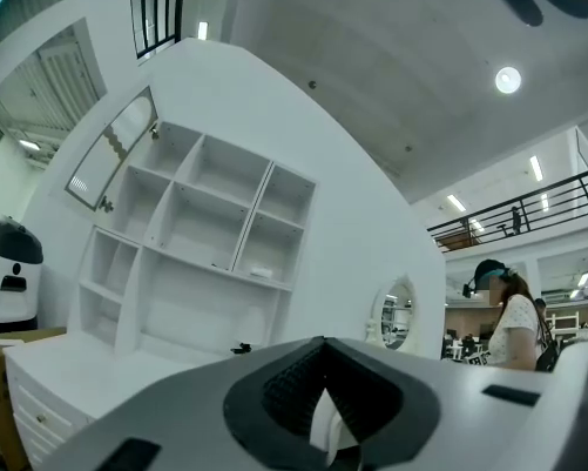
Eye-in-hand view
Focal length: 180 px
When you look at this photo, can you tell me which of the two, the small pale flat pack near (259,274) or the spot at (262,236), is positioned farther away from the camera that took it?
The spot at (262,236), it's more distant.
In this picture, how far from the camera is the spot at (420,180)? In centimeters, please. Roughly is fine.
416 cm or so.
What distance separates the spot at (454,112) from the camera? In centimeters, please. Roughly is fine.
Looks like 245 cm.
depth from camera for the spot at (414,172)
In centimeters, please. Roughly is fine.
Depth: 424 cm.
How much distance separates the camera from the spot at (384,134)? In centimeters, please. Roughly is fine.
Roughly 375 cm.
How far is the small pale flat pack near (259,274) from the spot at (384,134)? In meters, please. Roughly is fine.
4.64 m or so.
